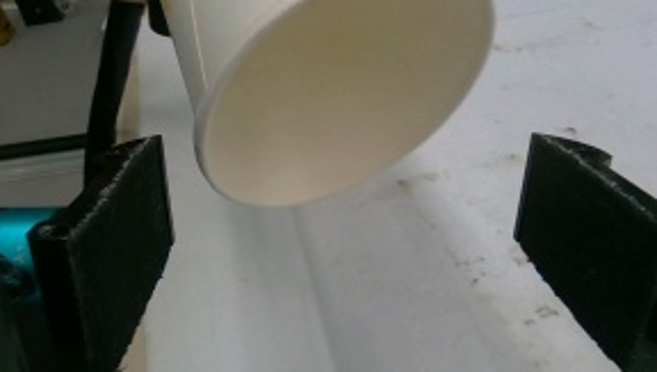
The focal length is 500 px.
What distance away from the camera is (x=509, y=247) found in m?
0.238

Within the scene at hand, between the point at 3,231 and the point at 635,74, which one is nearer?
the point at 3,231

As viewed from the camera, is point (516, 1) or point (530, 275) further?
point (516, 1)

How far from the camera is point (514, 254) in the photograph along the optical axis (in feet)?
0.769

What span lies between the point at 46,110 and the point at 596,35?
1.664m

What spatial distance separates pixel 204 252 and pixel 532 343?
0.492 feet

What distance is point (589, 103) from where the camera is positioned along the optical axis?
1.096ft

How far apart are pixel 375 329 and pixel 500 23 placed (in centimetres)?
33.1

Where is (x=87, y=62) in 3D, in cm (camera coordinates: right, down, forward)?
(-93.2, -47.8, 187.8)

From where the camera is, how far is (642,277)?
2.94 inches

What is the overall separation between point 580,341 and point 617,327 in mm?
136

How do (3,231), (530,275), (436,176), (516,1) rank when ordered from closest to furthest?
(3,231) → (530,275) → (436,176) → (516,1)

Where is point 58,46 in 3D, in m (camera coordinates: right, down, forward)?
(-1.122, -0.579, 2.005)

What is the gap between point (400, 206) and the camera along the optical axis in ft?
0.856

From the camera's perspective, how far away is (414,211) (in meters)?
0.258

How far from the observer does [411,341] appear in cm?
20.0

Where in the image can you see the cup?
(341, 67)

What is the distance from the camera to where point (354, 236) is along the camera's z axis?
0.804 feet
